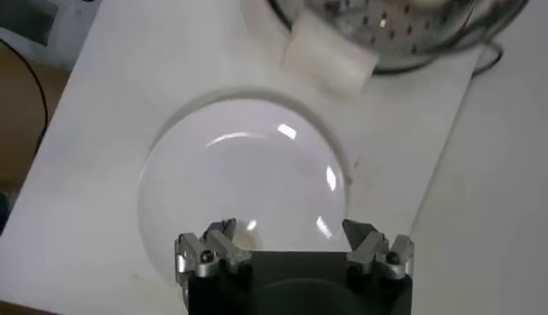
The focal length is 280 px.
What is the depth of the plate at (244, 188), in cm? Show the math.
Actual size ≈ 31.8 cm
Edges: (138, 195), (339, 167)
Apparent size = √((339 - 138)² + (195 - 167)²) = 203 px
Depth = focal length · actual size / apparent size = 280 · 31.8 / 203 = 43.9 cm
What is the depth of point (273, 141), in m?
0.450
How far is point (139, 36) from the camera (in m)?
0.409
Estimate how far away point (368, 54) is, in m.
0.350
